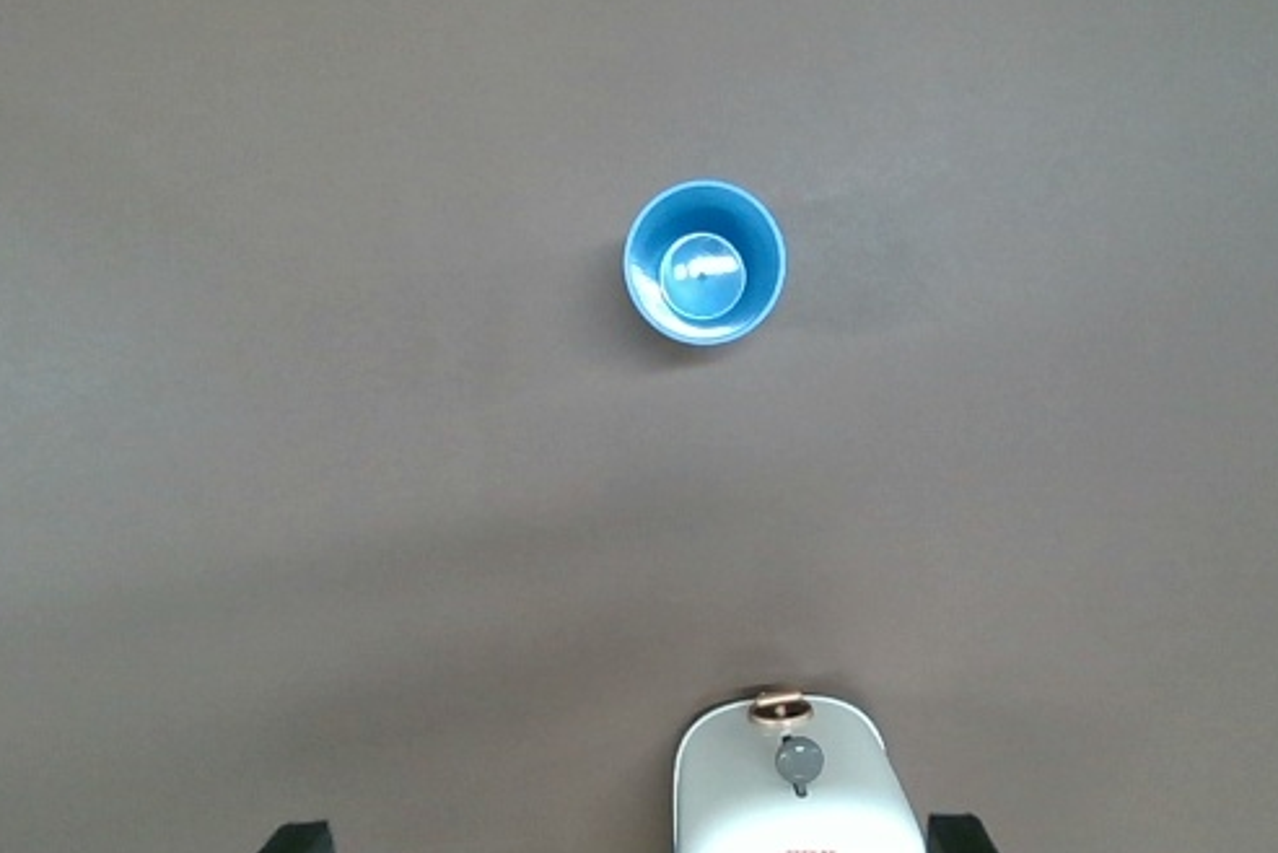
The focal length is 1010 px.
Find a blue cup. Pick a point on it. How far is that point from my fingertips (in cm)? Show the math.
Where the fingertips would meet: at (632, 836), depth ≈ 16.4 cm
Blue cup: at (706, 247), depth ≈ 56.8 cm
Forward = object depth − fingertip depth = 56.8 − 16.4 = 40.4 cm
Right of the fingertips ≈ 1.5 cm
Down from the fingertips ≈ -18.6 cm
Distance = √(forward² + right² + down²) = √(40.4² + 1.5² + (-18.6)²) = 44.5 cm
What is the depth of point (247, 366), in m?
0.622
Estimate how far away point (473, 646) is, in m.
0.648
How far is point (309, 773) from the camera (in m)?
0.661
